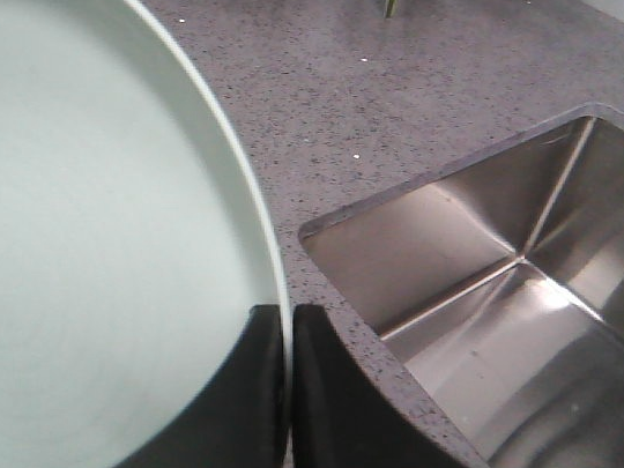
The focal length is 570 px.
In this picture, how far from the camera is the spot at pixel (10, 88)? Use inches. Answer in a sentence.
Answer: The distance between the lens and the spot at pixel (10, 88) is 5 in.
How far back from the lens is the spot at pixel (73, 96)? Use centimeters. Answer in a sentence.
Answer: In camera coordinates, the spot at pixel (73, 96) has a depth of 14 cm.
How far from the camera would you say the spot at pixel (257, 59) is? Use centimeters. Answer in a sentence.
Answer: The spot at pixel (257, 59) is at a depth of 47 cm.
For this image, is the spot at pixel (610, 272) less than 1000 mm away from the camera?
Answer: Yes.
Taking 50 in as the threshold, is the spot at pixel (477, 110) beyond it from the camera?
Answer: No.
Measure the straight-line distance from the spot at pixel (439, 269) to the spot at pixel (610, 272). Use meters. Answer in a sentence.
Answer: A straight line from the spot at pixel (439, 269) to the spot at pixel (610, 272) would be 0.18 m long.
